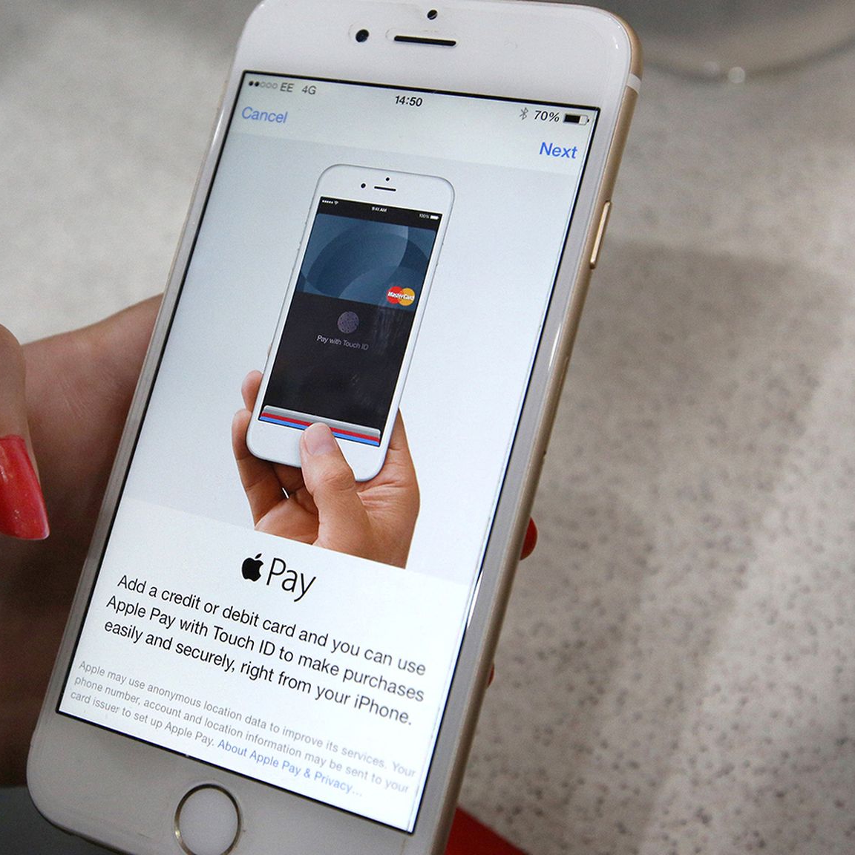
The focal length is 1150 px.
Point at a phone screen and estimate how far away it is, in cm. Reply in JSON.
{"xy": [246, 534], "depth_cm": 16.7}
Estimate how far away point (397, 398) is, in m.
0.165
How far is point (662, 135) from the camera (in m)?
0.234
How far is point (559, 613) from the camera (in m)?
0.192
